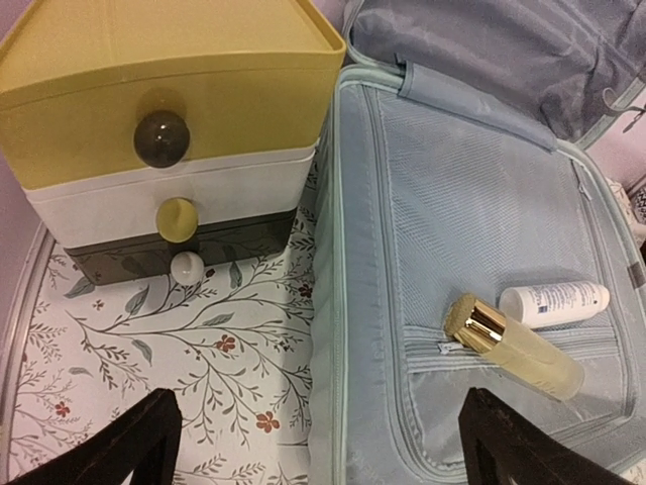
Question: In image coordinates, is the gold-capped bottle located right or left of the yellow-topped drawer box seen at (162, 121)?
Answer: Right.

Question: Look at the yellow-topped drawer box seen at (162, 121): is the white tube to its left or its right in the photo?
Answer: Right.

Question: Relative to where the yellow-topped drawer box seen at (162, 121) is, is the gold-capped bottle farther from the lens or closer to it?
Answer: Farther.

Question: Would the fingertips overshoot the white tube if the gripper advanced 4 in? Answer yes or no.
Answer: No.

